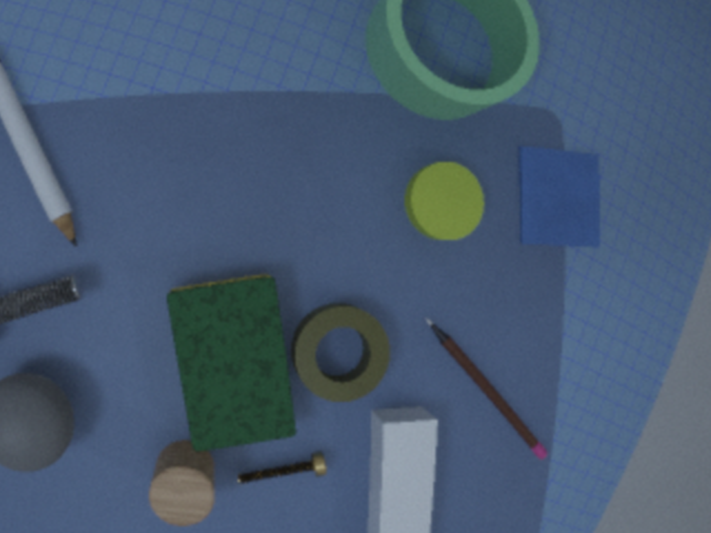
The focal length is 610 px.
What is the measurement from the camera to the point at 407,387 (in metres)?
0.374

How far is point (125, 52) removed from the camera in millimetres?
328

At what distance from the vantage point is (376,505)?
35.4 centimetres

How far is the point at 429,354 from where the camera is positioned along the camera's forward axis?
0.377 meters

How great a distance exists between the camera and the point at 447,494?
0.385m

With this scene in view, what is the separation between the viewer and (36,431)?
274 mm

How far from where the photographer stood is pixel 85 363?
329 mm

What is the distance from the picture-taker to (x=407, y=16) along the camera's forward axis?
0.365 metres

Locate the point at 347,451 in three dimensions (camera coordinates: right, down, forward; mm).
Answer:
(-3, 114, 368)

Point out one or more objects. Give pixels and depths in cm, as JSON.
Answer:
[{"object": "ball", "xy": [25, 423], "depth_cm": 27.2}, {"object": "cylinder", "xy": [183, 485], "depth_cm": 30.0}, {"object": "block", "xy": [401, 483], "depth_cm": 34.6}, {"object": "bolt", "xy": [285, 469], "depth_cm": 35.0}, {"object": "sponge", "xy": [232, 363], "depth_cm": 32.2}]
